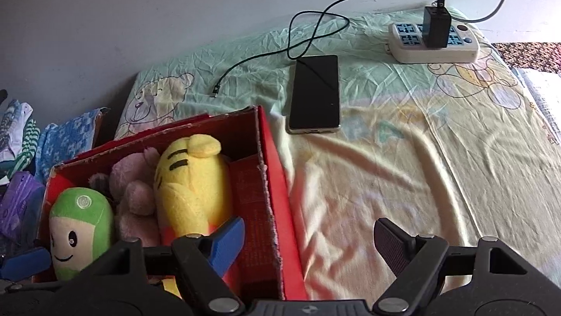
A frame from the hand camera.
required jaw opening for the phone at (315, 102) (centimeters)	7.2
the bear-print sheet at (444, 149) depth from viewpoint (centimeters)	36.9
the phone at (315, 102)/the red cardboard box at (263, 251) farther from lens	phone
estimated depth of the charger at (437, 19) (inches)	15.5
